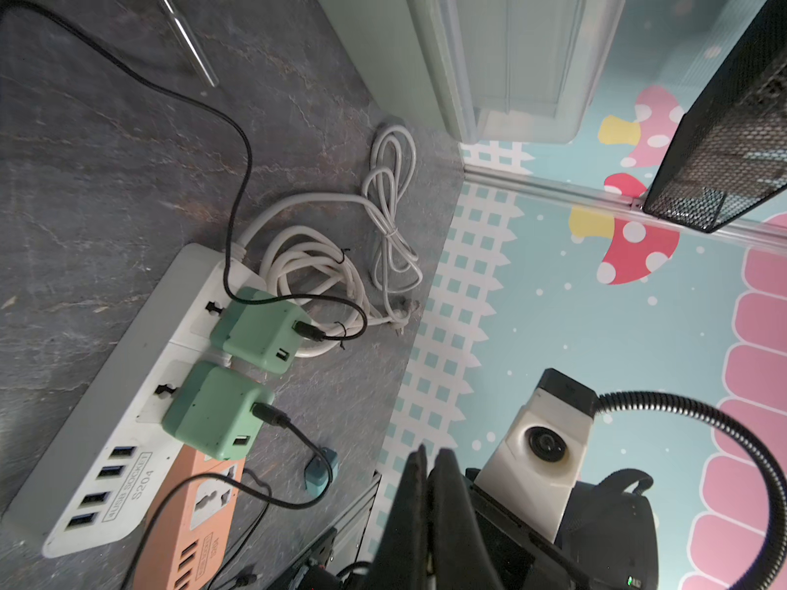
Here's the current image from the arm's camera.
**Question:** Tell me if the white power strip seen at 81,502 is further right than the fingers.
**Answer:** nope

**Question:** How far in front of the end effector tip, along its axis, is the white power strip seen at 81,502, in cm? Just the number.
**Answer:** 3.9

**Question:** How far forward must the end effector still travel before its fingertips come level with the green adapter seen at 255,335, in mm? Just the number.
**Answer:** 104

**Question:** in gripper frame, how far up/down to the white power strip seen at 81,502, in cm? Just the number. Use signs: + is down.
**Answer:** 7.6

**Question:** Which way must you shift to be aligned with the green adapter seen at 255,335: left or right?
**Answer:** left

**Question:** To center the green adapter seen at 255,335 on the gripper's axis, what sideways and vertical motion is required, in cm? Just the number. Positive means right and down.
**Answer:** [-10.5, 2.7]

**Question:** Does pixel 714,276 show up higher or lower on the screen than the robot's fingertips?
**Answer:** higher

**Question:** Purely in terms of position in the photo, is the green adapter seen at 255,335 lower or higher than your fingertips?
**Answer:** higher

